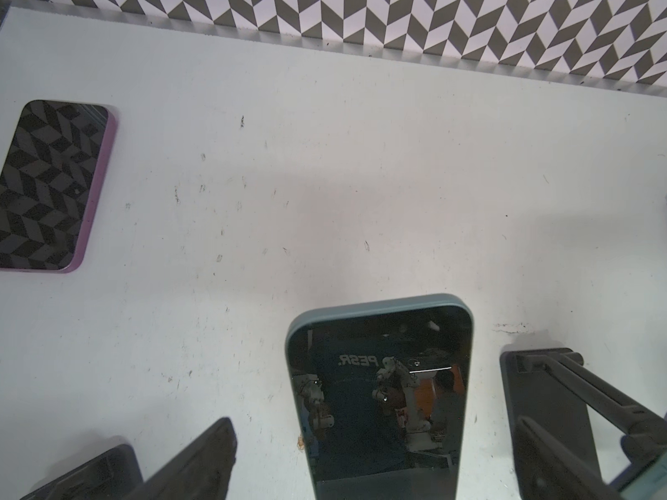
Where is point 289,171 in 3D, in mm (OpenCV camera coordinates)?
(-41, -72, 293)

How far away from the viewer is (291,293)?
0.254 m

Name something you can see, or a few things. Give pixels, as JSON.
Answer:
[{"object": "phone", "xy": [379, 388]}]

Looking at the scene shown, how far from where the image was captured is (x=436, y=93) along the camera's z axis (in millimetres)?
329

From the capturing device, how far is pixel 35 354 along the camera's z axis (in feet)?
0.781

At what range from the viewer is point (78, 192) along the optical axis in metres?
0.271

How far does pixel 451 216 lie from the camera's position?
0.916 feet

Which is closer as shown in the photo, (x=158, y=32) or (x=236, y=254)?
(x=236, y=254)

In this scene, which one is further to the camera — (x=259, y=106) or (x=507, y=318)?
(x=259, y=106)

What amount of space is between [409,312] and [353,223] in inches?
7.11

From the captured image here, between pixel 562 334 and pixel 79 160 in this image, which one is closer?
pixel 562 334

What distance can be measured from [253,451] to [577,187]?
0.405m

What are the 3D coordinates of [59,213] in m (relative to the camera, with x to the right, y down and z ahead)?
(-0.226, -0.027, 0.265)

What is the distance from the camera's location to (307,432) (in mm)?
112

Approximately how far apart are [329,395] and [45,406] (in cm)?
24.7

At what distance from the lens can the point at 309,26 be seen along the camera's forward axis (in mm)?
356

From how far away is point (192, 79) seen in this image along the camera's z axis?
0.326 metres

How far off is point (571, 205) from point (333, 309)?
1.064ft
